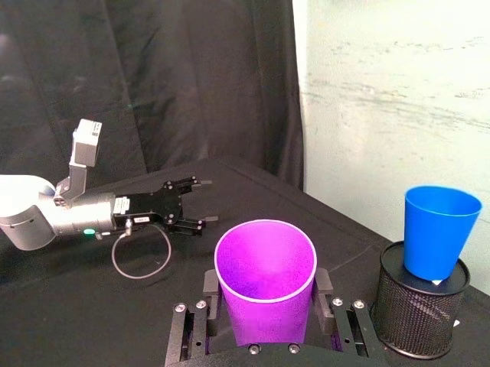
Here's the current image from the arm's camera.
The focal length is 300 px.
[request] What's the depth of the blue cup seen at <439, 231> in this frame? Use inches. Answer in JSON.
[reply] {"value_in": 10.6}
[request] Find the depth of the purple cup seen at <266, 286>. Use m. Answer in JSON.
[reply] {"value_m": 0.181}
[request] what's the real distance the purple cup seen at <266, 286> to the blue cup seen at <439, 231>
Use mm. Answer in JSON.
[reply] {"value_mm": 185}
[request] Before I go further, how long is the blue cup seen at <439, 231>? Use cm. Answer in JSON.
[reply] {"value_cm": 9.6}
